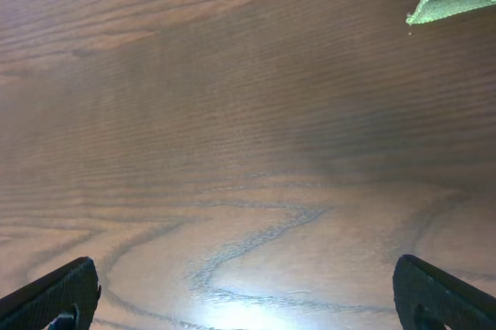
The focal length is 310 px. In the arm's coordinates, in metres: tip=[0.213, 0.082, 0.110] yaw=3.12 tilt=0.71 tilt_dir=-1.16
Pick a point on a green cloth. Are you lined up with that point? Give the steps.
Green cloth: pixel (424, 14)
Where the gripper would land, going straight down: (303, 254)
Error right in the picture: about 0.088 m
Error up in the picture: about 0.157 m
Picture right, in the arm's axes = (cos(yaw), sin(yaw)) = (cos(3.12), sin(3.12)) = (-1.000, 0.022)
Picture up, in the arm's axes = (-sin(yaw), cos(yaw)) = (-0.022, -1.000)
Move = error right * picture right + error up * picture up = 0.088 * (-1.000, 0.022) + 0.157 * (-0.022, -1.000) = (-0.091, -0.155) m
New position = tip + move = (0.213, 0.082) + (-0.091, -0.155) = (0.122, -0.073) m
Distance to move = sqrt((-0.091)^2 + (-0.155)^2) = 0.180 m
Lined up (within 0.02 m)? 0.180 >= 0.02, so no
